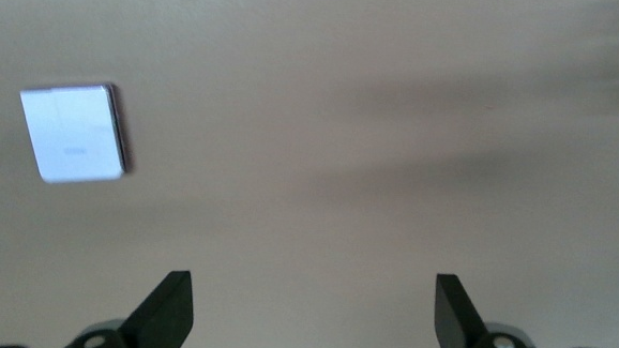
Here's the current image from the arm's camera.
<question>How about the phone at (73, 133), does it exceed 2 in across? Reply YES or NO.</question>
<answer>YES</answer>
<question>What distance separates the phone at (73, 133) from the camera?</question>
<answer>37.7 cm</answer>
